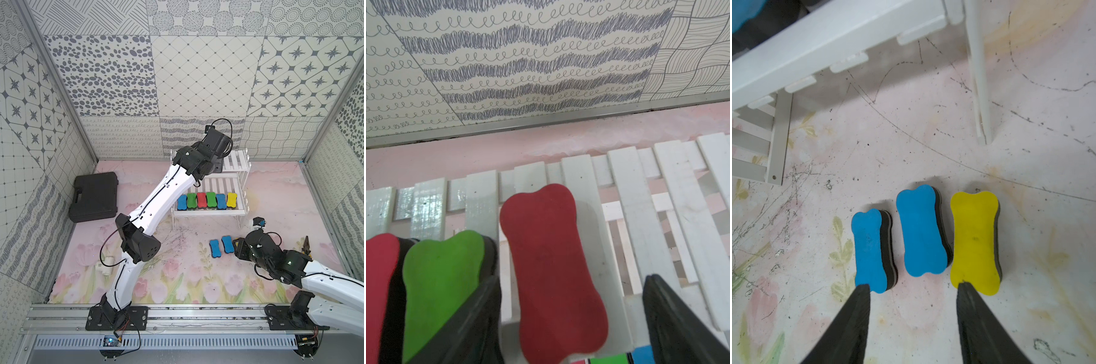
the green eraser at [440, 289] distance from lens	9.5 centimetres
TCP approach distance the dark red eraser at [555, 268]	0.6 centimetres
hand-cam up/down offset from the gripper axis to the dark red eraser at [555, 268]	0.4 centimetres up
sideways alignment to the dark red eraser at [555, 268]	0.8 centimetres left
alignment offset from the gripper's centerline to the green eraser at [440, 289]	5.8 centimetres left / 0.0 centimetres down
